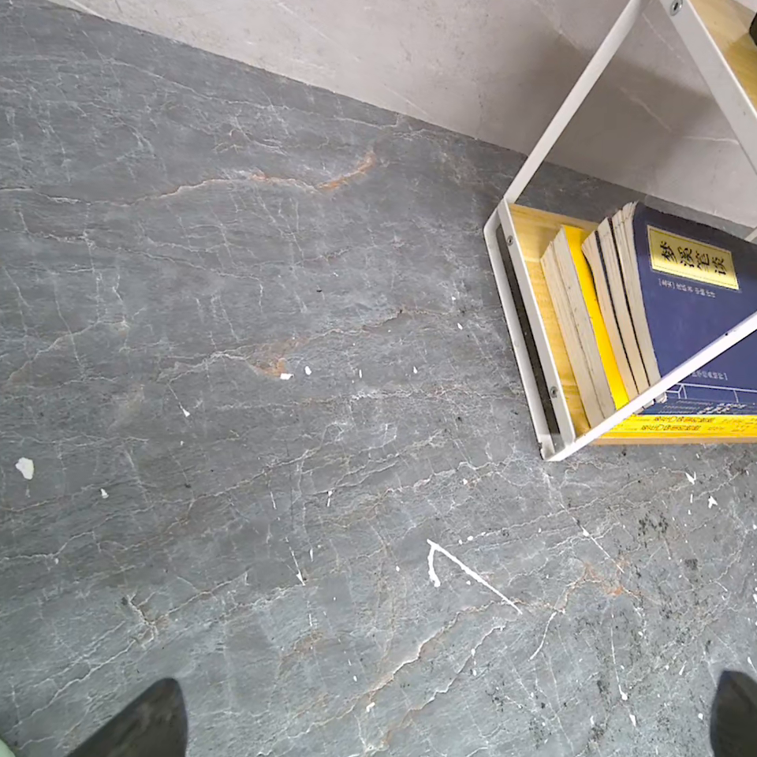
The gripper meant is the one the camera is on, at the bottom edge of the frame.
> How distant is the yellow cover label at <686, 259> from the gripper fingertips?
Distance is 35.7 centimeters.
